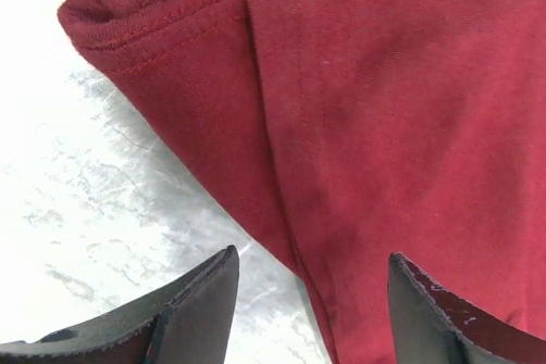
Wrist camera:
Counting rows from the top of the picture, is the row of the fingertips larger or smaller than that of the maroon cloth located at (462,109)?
larger

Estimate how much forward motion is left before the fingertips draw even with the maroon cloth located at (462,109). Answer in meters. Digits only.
0.06

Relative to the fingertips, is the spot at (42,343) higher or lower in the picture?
lower

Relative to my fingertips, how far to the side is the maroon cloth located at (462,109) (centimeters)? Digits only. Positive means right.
+6

